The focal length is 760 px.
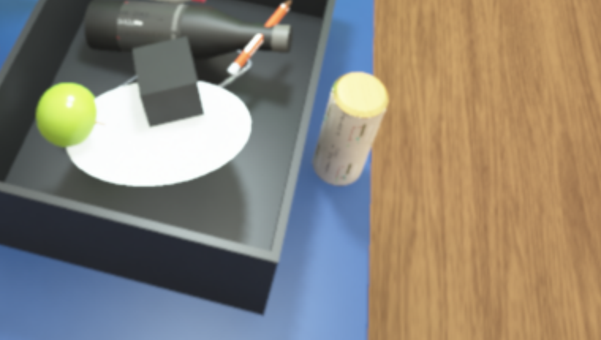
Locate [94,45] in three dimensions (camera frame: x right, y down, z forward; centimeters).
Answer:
(-23.6, -14.2, 84.3)

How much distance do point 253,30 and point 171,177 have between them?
0.225 metres

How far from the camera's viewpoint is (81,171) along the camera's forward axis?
78.8 cm

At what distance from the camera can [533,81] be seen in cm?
212.8

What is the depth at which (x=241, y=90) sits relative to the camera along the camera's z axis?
0.873m

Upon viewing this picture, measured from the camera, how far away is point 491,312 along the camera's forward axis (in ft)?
5.764

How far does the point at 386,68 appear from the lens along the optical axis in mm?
2082

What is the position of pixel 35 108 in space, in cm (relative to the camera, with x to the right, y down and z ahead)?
(-29.0, -6.6, 80.5)

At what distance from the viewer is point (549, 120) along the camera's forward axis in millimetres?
2063

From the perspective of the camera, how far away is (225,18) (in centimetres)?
81.9

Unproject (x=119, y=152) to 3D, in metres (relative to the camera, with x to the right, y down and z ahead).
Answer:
(-0.173, -0.016, 0.714)

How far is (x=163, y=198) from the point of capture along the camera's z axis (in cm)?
78.6

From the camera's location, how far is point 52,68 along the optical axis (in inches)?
32.66

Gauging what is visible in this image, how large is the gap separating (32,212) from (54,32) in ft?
0.791
